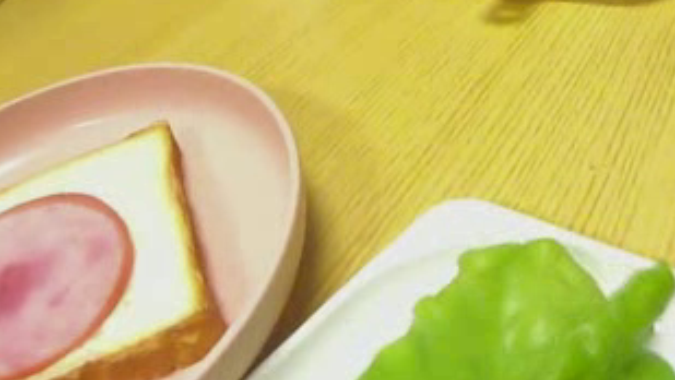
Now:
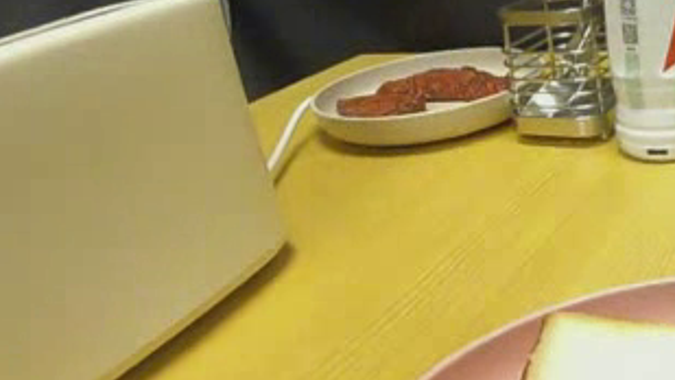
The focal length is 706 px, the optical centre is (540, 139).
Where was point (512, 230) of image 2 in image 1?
[121, 32]
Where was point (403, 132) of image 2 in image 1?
out of view
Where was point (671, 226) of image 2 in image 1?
[234, 25]
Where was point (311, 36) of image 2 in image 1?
out of view
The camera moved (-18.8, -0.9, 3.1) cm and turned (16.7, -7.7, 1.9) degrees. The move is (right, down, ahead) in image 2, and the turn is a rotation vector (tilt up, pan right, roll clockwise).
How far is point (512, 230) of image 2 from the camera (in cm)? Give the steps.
In image 1: (121, 32)
Lens distortion: too large to triangulate
Depth by eye ≈ 37.2 cm
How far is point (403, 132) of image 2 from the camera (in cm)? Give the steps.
In image 1: out of view, so can't triangulate
Depth by eye ≈ 51.0 cm
